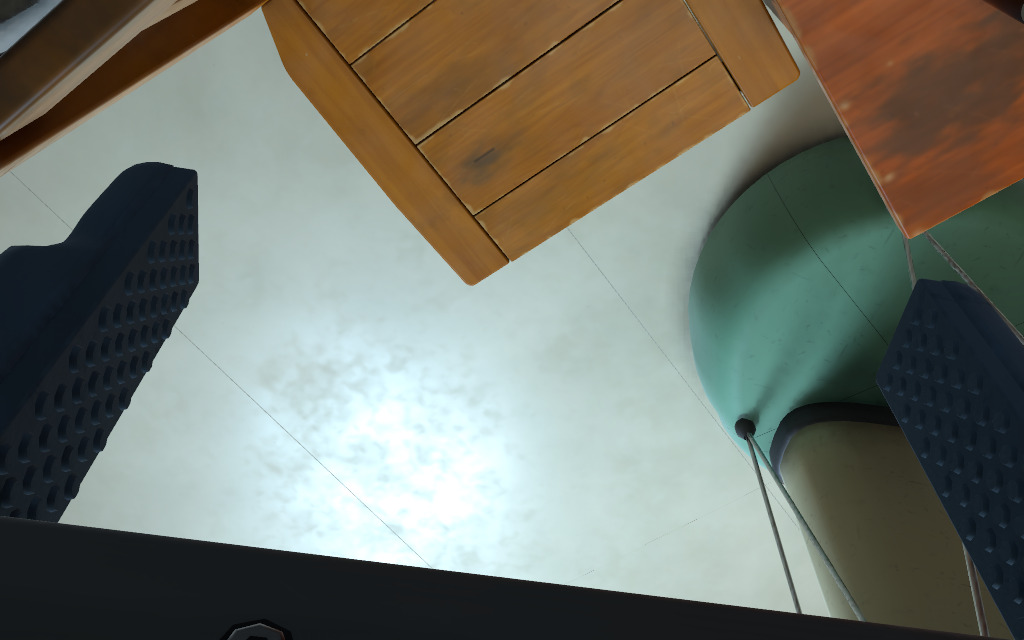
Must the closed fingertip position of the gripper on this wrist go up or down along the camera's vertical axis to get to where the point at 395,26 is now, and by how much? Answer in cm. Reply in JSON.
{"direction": "up", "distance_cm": 25.2}

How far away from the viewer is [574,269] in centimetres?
146.3

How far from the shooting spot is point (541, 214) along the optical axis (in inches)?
37.12

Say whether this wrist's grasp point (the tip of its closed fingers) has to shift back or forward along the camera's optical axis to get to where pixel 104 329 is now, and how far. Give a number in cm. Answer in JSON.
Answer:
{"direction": "back", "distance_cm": 4.1}

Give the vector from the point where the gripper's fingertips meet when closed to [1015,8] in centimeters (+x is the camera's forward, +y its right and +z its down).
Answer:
(29.9, 22.8, -13.9)

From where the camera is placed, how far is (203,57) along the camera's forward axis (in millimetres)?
1299

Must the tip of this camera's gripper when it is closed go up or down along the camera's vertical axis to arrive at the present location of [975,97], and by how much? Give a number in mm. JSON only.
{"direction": "up", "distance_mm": 113}

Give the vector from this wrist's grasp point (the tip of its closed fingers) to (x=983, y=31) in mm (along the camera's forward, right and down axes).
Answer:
(347, 237, -143)

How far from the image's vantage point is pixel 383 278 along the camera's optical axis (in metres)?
1.475

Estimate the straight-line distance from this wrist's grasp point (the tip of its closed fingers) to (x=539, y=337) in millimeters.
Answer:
1376

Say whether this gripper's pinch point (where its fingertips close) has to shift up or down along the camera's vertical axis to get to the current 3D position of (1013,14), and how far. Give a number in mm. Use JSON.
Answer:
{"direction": "up", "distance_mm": 138}

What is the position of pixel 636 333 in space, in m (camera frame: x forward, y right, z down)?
(1.522, 0.196, 0.021)

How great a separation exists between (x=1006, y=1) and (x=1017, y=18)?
1.2 centimetres

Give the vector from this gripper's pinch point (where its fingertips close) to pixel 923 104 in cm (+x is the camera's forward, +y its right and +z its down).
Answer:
(36.8, 21.5, -11.0)

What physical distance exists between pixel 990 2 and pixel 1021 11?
0.034 meters

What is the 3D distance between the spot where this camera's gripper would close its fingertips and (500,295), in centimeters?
133.6

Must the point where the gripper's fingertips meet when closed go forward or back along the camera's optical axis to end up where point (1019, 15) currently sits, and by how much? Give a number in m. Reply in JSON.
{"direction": "forward", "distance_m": 0.297}

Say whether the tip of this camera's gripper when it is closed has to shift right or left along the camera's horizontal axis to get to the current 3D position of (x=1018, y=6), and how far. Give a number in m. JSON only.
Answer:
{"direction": "right", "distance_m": 0.228}

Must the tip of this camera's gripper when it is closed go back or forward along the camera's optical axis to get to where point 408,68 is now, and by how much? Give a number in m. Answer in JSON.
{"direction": "forward", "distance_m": 0.716}
